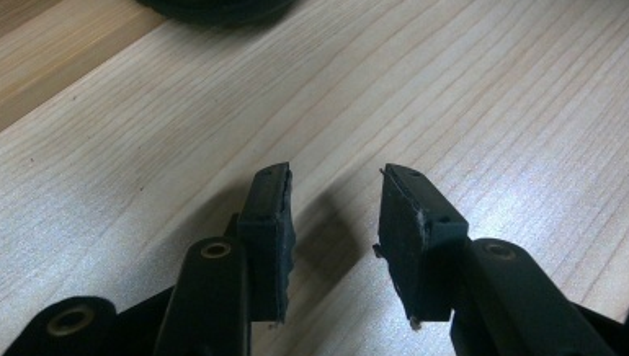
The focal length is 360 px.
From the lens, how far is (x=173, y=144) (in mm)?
120

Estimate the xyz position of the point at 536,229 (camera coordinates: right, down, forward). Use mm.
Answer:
(77, 18, 125)

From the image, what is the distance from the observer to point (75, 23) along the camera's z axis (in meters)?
0.116

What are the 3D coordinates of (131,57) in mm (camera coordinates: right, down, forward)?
(-66, -43, 126)

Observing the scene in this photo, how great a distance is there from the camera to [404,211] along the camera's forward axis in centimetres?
8.2

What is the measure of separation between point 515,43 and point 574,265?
86 mm

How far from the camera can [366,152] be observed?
4.94 inches

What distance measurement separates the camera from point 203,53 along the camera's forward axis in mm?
129

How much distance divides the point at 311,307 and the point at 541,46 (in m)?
0.135

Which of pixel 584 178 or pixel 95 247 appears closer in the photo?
pixel 95 247

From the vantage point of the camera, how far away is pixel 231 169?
0.119 meters

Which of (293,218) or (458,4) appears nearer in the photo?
(293,218)

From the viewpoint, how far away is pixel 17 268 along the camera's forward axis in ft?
0.345

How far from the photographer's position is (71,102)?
4.70 inches

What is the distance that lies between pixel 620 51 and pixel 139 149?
189 mm

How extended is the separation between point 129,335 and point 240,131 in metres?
0.076

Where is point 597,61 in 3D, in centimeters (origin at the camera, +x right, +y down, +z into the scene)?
(11.3, -4.7, 14.5)

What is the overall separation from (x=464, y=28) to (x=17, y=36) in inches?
6.30

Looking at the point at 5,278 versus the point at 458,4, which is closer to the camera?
the point at 5,278

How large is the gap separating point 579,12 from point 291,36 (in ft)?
0.394

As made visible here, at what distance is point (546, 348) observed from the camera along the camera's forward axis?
0.049 m
